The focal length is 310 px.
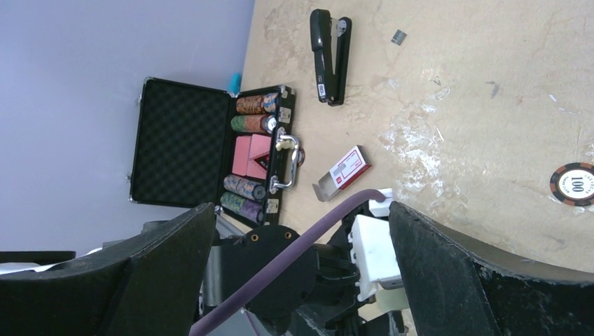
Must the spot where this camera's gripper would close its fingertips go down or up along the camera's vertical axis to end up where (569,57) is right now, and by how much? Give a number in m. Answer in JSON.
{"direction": "up", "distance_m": 0.136}

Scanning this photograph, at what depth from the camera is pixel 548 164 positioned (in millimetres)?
291

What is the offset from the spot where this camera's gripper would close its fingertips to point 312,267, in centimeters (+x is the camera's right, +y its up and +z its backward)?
(0.8, -3.5, -4.8)

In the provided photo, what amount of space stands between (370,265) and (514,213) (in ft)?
0.64

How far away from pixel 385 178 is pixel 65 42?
708 mm

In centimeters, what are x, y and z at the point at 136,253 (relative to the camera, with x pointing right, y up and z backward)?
(-4.7, -2.3, -8.5)

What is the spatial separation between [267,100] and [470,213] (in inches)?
16.74

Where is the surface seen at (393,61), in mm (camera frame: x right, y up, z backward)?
(132, 162, -441)

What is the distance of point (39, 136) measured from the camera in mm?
637

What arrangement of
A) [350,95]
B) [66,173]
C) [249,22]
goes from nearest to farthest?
[350,95], [66,173], [249,22]

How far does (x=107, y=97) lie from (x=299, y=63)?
17.85 inches

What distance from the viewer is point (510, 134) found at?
31.8 cm

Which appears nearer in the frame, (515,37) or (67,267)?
(67,267)

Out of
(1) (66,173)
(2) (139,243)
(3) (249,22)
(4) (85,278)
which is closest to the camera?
(4) (85,278)

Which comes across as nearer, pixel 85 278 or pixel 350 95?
pixel 85 278

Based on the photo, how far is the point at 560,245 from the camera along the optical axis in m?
0.28

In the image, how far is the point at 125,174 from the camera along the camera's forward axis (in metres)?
0.75

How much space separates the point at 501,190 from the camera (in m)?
0.32

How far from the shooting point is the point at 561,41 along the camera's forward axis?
29.2cm

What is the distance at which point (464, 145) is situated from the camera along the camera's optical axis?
1.164ft

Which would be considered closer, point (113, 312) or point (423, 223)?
point (113, 312)

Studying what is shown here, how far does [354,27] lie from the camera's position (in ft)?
1.67

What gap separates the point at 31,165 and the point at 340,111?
657mm

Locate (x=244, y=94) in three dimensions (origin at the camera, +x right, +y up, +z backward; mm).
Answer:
(-138, 184, -718)

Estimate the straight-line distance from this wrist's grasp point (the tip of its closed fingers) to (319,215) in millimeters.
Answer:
395

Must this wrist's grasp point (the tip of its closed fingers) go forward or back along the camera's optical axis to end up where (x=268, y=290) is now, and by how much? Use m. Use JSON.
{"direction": "forward", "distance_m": 0.033}

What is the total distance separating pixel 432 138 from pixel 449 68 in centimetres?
8.8
